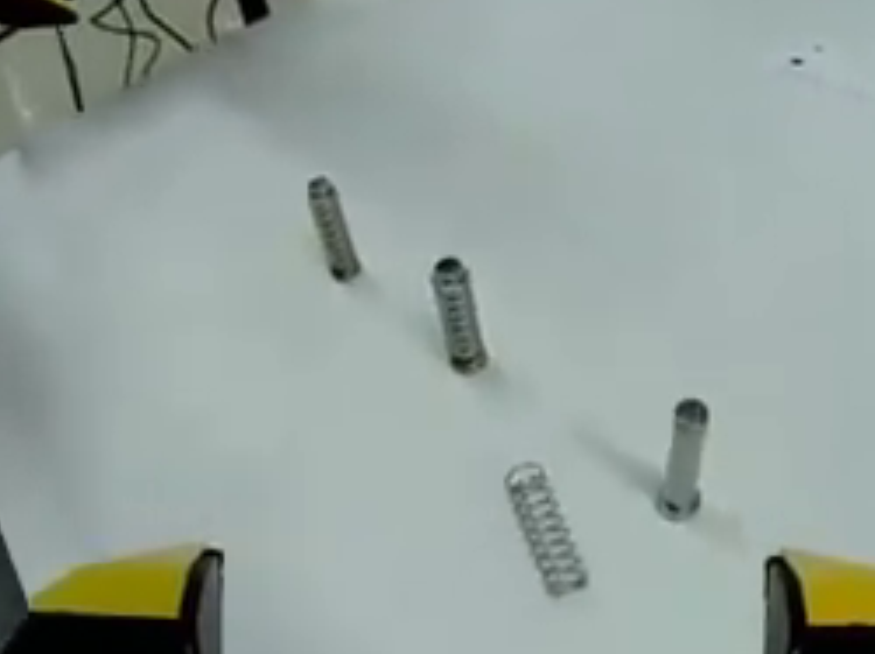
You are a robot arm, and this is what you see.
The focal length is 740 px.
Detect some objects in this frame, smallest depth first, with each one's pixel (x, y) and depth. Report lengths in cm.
- metal bolt: [680, 491], 24.9 cm
- metal spring: [533, 501], 27.0 cm
- metal spring: [449, 281], 29.4 cm
- metal spring: [327, 208], 35.5 cm

